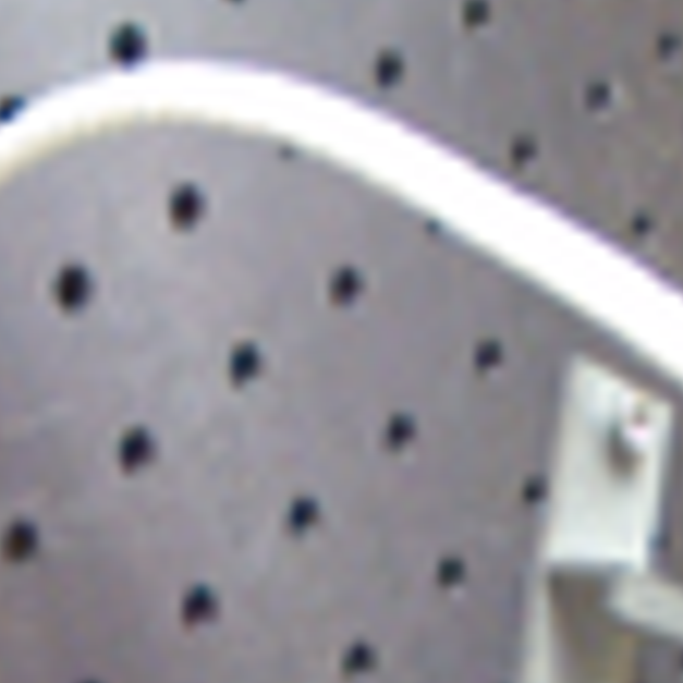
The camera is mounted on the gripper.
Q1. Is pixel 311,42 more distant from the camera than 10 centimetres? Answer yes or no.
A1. yes

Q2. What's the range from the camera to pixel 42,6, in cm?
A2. 22.7 centimetres or so.

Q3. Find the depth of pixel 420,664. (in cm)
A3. 25.8 centimetres, roughly.

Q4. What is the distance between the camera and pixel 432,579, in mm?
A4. It's about 261 millimetres away.

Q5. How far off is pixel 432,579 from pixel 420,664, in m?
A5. I'd say 0.013 metres.

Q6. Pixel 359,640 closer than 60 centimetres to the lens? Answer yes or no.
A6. yes

